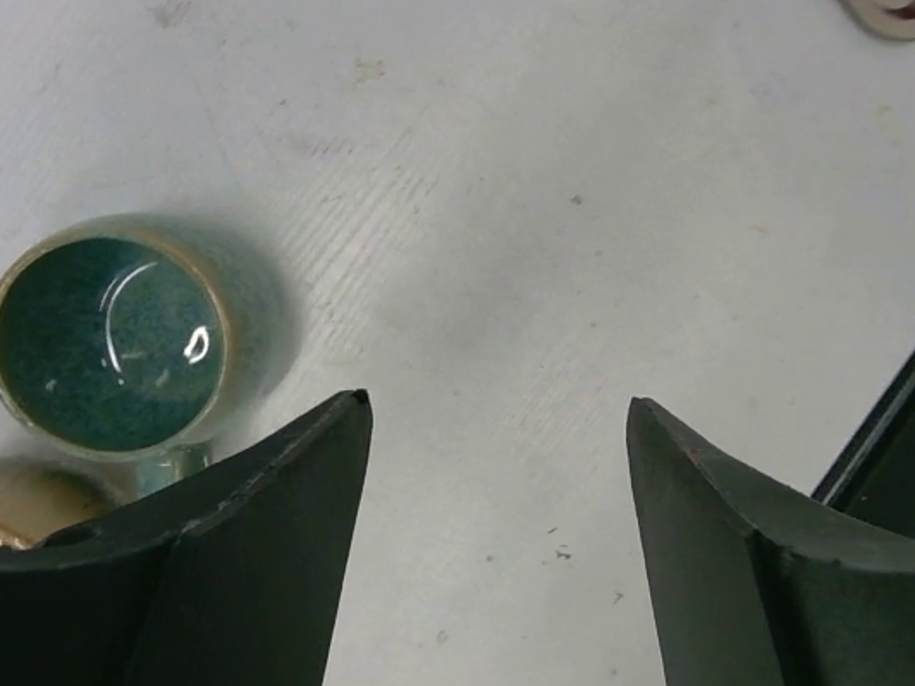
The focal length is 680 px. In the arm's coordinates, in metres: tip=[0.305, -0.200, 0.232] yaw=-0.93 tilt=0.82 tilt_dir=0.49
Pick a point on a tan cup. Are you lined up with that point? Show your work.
Tan cup: pixel (21, 506)
Where the gripper would land if it went straight down: (453, 335)
Gap right in the image ≈ -0.177 m
Gap up in the image ≈ -0.062 m
Image right, in the arm's axes = (cos(yaw), sin(yaw)) = (cos(-0.93), sin(-0.93)) = (0.598, -0.802)
Image up, in the arm's axes = (-sin(yaw), cos(yaw)) = (0.802, 0.598)
Move = gap right * image right + gap up * image up = -0.177 * (0.598, -0.802) + (-0.062) * (0.802, 0.598) = (-0.156, 0.105) m
Target = tip + move = (0.305, -0.200) + (-0.156, 0.105) = (0.149, -0.095) m
Distance to move = sqrt((-0.156)^2 + 0.105^2) = 0.188 m
Lined up (within 0.02 m)? 0.188 >= 0.02, so no
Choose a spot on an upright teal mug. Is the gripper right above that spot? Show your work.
Upright teal mug: pixel (117, 343)
Where the gripper would land if it went straight down: (453, 335)
Gap right in the image ≈ -0.165 m
Gap up in the image ≈ -0.002 m
Image right, in the arm's axes = (cos(yaw), sin(yaw)) = (cos(-0.93), sin(-0.93)) = (0.598, -0.802)
Image up, in the arm's axes = (-sin(yaw), cos(yaw)) = (0.802, 0.598)
Move = gap right * image right + gap up * image up = -0.165 * (0.598, -0.802) + (-0.002) * (0.802, 0.598) = (-0.100, 0.131) m
Target = tip + move = (0.305, -0.200) + (-0.100, 0.131) = (0.205, -0.069) m
Distance to move = sqrt((-0.100)^2 + 0.131^2) = 0.165 m
Lined up (within 0.02 m)? 0.165 >= 0.02, so no
